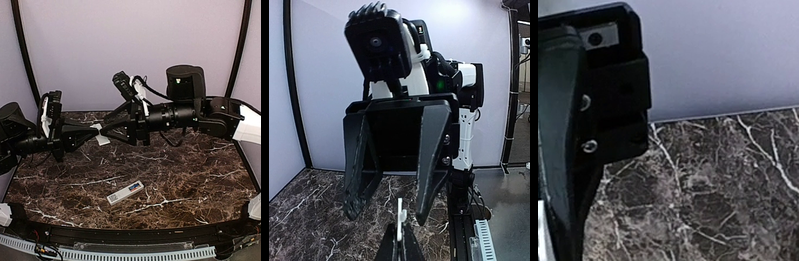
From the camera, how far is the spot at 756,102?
Around 80.4 cm.
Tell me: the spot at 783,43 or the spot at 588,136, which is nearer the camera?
The spot at 588,136.
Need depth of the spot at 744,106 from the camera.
Around 80.2 cm.
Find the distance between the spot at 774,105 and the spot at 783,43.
Around 14.1 cm.
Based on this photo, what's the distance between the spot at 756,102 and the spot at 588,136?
Around 67.9 cm.
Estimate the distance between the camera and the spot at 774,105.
Around 82.0 cm.
